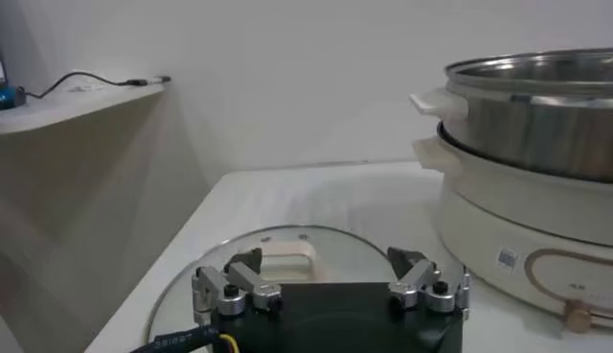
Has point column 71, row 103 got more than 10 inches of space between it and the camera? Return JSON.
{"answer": true}
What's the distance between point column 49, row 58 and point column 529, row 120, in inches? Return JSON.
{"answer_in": 33.7}
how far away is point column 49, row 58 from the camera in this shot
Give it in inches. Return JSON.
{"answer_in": 25.8}
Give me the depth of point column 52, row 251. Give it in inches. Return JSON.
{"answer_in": 33.1}
